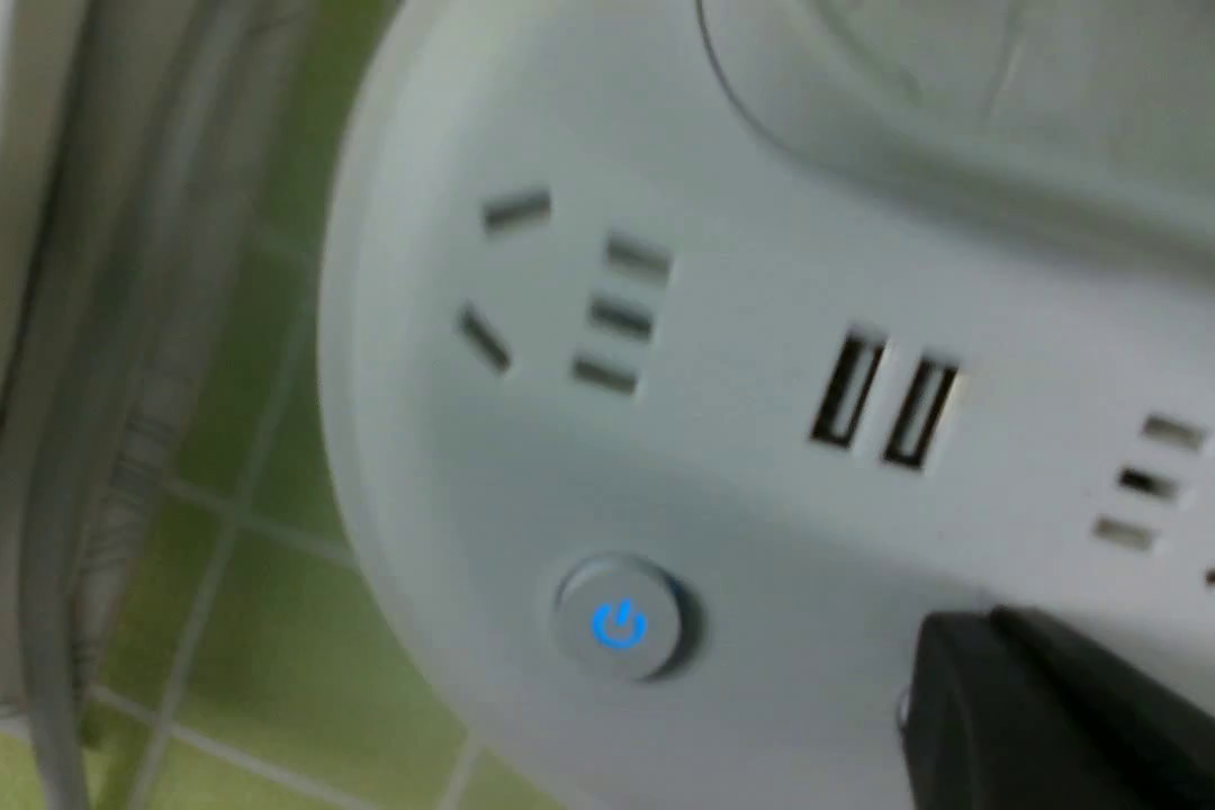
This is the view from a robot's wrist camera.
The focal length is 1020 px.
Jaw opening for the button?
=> Close to 1.4 centimeters.
